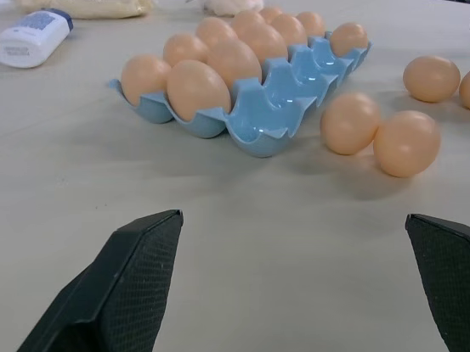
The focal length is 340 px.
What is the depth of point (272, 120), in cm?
22.2
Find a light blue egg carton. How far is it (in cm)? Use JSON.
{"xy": [263, 120], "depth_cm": 22.2}
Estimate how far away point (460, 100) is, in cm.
31.5
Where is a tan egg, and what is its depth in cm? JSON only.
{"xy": [406, 141], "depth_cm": 19.4}
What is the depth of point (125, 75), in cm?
22.8
